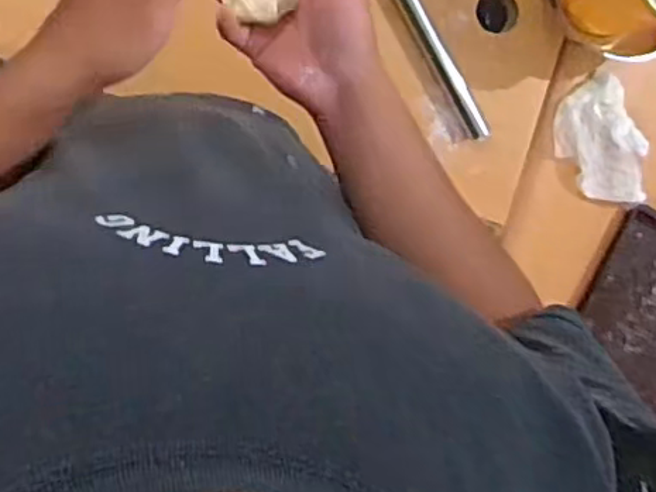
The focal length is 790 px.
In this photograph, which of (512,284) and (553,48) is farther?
(553,48)

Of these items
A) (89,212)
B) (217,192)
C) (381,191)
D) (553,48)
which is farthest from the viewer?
(553,48)

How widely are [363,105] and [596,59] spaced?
0.452 m

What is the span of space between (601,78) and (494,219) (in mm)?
199

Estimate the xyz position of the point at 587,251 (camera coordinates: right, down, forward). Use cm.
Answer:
(29.6, 0.2, 93.7)

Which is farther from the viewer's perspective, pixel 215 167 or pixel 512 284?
pixel 512 284

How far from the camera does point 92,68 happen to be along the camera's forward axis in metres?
0.418

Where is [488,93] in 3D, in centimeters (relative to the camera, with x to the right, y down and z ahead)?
(18.2, -17.5, 89.3)

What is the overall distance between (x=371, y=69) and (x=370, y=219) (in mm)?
104

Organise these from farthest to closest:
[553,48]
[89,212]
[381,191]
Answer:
1. [553,48]
2. [381,191]
3. [89,212]

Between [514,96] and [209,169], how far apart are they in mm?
565

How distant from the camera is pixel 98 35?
413mm

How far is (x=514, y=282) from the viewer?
1.803 ft

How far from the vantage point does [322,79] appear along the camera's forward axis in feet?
1.747

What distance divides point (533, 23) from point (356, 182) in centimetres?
43.4

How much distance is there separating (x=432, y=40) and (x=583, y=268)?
32.1 cm

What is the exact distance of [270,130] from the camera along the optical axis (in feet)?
1.634

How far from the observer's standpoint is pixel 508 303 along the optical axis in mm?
553

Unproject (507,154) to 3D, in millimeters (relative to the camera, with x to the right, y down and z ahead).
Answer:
(202, -107, 902)

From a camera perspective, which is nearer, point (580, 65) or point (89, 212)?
point (89, 212)

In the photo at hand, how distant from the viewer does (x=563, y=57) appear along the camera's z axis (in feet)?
2.901

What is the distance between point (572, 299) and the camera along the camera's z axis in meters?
0.947

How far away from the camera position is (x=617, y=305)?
3.190 ft
